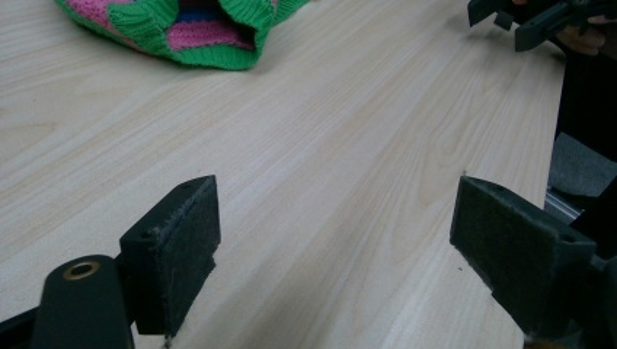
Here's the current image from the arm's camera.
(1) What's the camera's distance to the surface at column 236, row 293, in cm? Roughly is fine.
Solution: About 13 cm
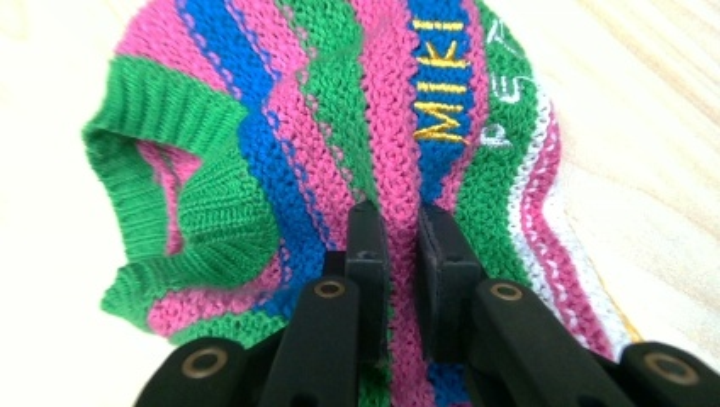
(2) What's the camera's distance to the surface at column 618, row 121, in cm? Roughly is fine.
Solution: About 13 cm
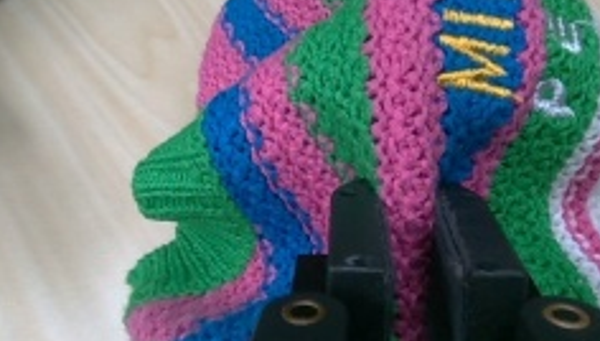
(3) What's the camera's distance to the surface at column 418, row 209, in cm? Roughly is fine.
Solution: About 10 cm
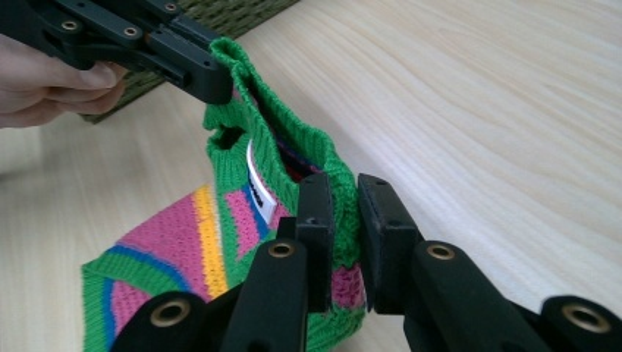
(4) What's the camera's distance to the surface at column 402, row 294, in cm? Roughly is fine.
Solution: About 7 cm
